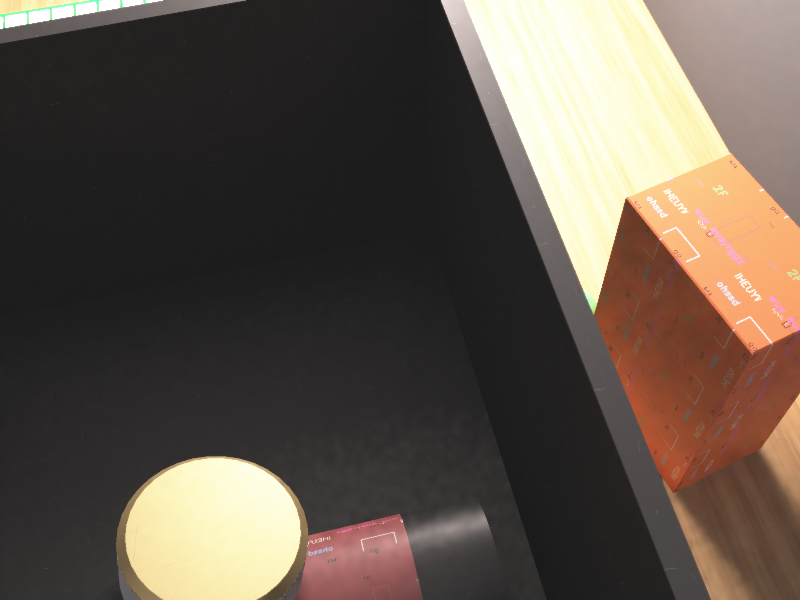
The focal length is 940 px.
The can at column 212, row 534 appears at a camera distance of 0.421 metres.
Of pixel column 292, row 166 and pixel column 726, row 126, the one in front from the camera's view is pixel column 292, row 166.
In the comparison between the box at column 704, row 317 and pixel column 215, row 239, the closer to the camera is the box at column 704, row 317.
